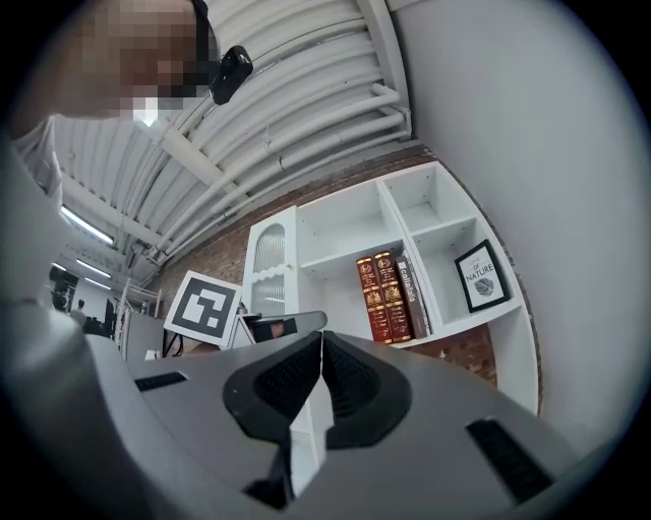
closest between the point at (362,164) and the red books @ (389,298)	The red books @ (389,298).
greater camera distance (the point at (404,308), the point at (343,271))	The point at (343,271).
Distance (the point at (306,171), the red books @ (389,298))	117.3 centimetres.
the point at (191,208) observed depth	126.7 centimetres.
more distant of the point at (306,171) / the point at (274,337)	The point at (306,171).
the point at (211,143) observed depth	109.6 centimetres.
est. distance the point at (404,308) to the point at (362,164)	121.1 centimetres.
